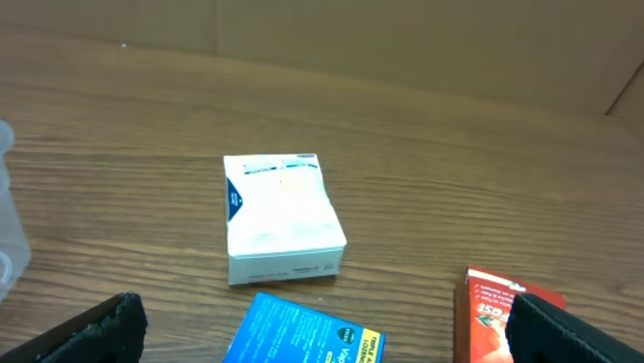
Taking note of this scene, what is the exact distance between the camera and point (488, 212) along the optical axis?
1.255 ft

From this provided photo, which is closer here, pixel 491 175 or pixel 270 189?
pixel 270 189

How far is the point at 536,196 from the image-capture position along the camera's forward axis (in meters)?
0.420

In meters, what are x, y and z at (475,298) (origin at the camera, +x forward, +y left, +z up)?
(0.255, -0.102, -0.078)

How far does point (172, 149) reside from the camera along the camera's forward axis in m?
0.375

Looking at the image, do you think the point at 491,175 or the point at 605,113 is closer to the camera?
the point at 491,175

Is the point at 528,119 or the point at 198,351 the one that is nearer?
the point at 198,351

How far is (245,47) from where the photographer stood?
1.839 ft

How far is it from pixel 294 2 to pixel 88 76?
28.1cm

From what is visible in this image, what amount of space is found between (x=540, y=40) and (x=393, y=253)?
0.460 m

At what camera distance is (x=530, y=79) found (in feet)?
1.999

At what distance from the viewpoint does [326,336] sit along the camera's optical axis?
0.218 meters

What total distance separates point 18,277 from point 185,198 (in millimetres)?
123

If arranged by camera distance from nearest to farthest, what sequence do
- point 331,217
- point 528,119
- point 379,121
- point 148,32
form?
point 331,217 → point 379,121 → point 148,32 → point 528,119

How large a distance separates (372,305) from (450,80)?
0.447 meters

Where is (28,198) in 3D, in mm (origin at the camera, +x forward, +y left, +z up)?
(294, 229, -13)

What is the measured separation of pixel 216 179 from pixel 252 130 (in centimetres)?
9.5

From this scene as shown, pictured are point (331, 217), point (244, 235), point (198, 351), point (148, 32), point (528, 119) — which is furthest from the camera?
point (528, 119)

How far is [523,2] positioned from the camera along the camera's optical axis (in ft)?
1.756

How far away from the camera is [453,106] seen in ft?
1.871

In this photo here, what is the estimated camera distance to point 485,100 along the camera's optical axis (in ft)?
1.997

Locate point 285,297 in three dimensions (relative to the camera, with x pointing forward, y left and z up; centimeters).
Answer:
(26.7, 2.6, -8.1)

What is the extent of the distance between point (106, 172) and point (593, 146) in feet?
2.037
